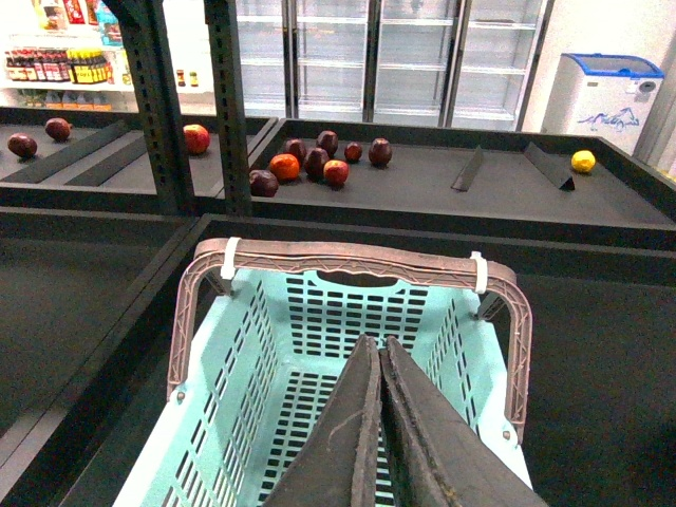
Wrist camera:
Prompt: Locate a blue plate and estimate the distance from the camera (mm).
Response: I don't see a blue plate.

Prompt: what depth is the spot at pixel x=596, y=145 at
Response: 1506 mm, roughly.

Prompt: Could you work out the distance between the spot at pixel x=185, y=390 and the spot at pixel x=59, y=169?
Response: roughly 1308 mm

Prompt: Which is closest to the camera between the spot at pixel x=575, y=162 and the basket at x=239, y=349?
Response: I'd say the basket at x=239, y=349.

